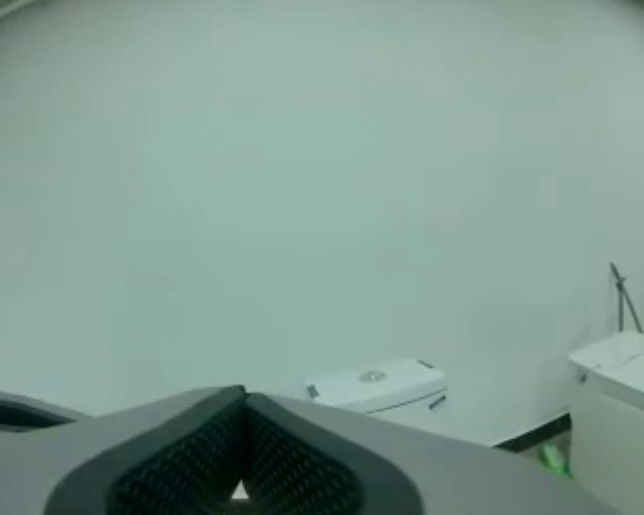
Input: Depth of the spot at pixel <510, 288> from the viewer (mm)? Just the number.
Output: 1227
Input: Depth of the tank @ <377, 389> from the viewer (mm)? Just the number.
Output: 726
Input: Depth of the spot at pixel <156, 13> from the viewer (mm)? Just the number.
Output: 1005
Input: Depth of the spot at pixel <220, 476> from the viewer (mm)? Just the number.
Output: 87
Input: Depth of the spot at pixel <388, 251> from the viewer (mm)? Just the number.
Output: 1143
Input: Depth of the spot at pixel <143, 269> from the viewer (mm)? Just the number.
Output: 996
